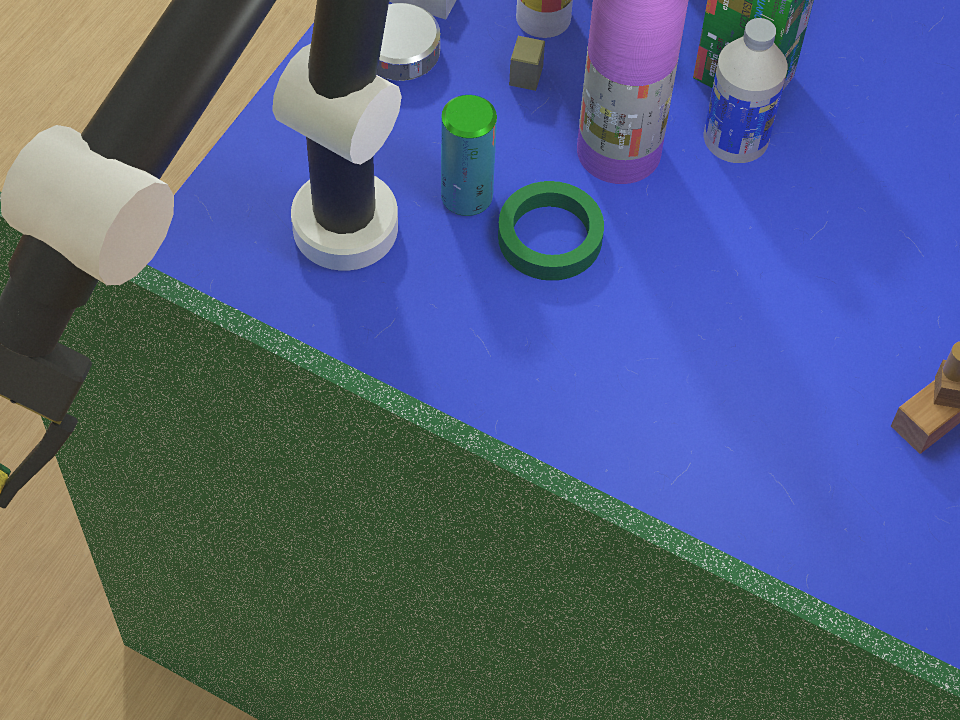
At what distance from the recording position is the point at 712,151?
190.6cm

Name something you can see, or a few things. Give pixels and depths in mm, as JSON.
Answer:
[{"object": "can", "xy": [468, 154], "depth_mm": 1768}]

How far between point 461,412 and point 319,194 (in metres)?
0.249

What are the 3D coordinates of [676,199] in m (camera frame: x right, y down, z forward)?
(0.200, -0.164, 1.876)

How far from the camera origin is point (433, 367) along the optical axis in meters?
1.765

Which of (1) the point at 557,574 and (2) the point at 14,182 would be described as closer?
(2) the point at 14,182

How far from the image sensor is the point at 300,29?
2881 millimetres

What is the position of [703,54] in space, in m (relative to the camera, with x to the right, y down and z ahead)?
(0.233, -0.319, 1.921)

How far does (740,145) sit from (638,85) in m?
0.175

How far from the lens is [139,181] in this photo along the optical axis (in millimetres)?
1243

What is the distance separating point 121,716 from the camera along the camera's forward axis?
2.289 metres

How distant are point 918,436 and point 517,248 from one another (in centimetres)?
42.5

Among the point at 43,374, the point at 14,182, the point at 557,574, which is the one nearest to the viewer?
the point at 14,182

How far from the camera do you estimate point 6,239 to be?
5.066 feet

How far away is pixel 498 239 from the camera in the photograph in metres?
1.841

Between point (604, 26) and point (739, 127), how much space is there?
0.726ft

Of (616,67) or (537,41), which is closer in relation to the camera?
(616,67)

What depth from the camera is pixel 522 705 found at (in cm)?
177.7
